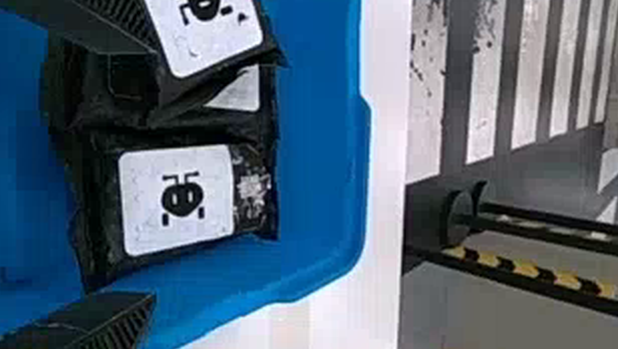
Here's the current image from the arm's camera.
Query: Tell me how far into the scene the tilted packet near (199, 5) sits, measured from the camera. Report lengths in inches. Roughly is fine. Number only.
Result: 8
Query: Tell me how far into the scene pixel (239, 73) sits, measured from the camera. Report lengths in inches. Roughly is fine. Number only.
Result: 9
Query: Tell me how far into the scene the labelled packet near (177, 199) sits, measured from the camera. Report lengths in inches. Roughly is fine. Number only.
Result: 10
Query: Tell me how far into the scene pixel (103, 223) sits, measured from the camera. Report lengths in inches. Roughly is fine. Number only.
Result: 9
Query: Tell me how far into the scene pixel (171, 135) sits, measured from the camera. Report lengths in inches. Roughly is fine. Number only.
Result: 10
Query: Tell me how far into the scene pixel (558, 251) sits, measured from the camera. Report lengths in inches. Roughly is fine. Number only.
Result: 93
